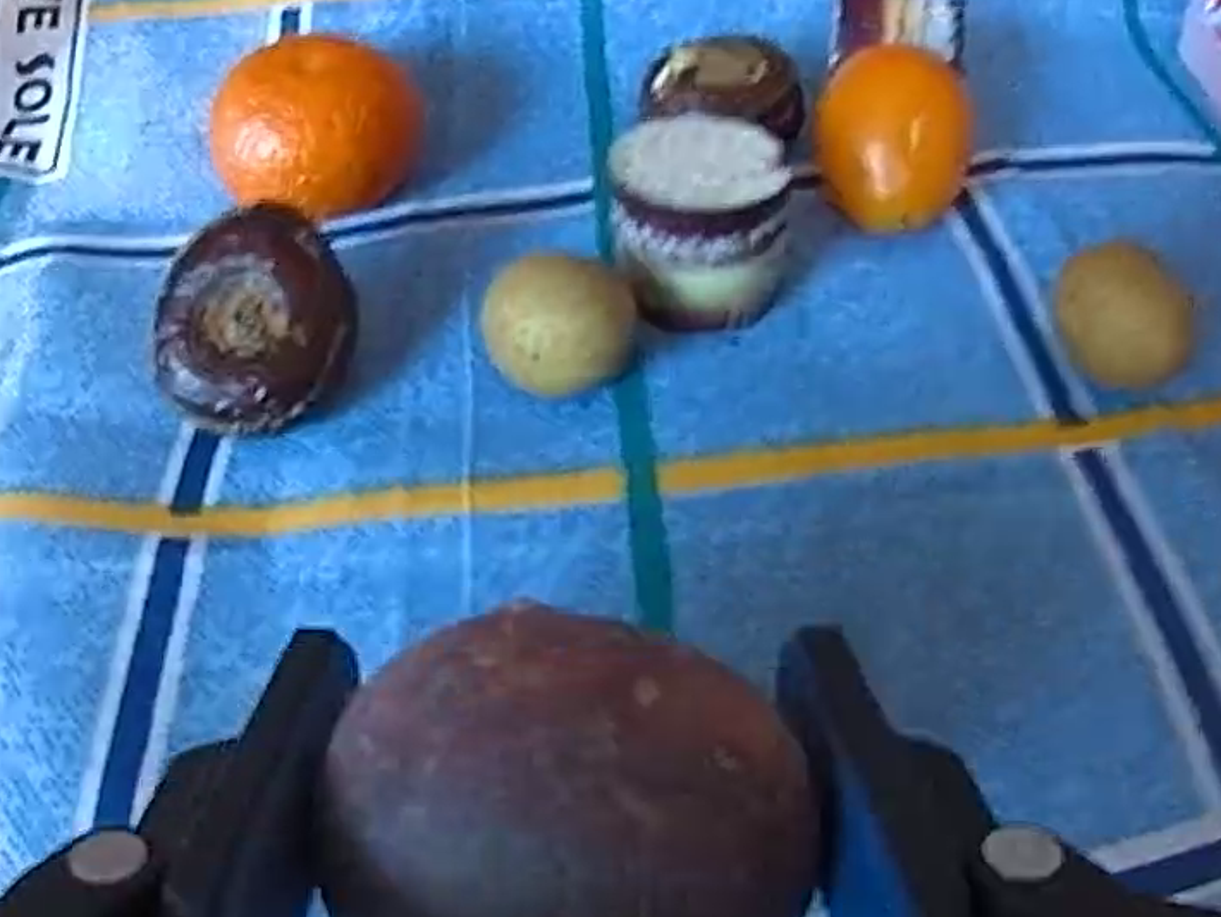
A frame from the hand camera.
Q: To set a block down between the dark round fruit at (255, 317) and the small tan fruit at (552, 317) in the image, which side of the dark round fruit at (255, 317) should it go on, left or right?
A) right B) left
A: A)
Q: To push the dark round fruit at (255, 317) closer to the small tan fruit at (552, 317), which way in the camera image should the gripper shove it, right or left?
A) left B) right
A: B)
